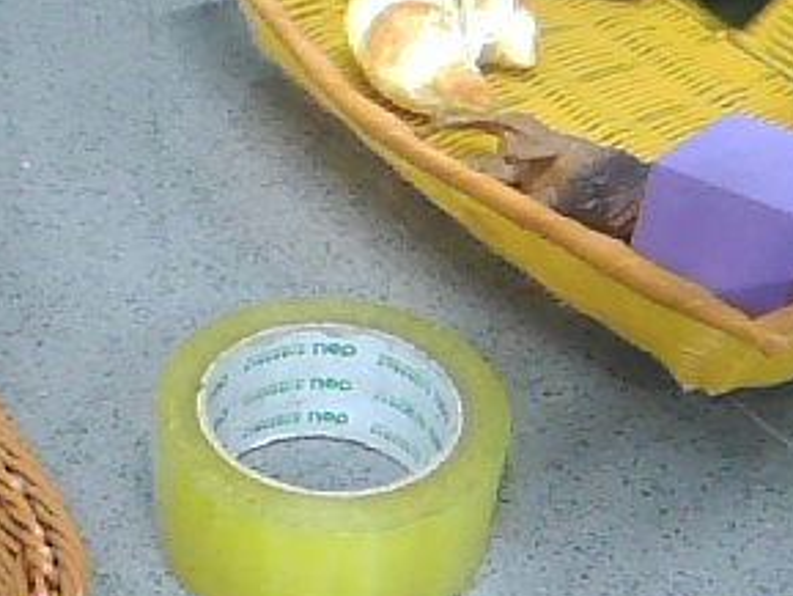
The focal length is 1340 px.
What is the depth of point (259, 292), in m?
0.531
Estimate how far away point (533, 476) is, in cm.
46.1
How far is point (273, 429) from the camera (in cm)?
46.7
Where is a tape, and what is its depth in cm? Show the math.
Pixel: (311, 564)
Edges: (155, 469), (500, 469)
Size in the image = 500 - 155 = 345 px
Actual size ~ 10.2 cm
Distance from the camera = focal length * actual size / size in the image = 1340 * 10.2 / 345 = 39.6 cm
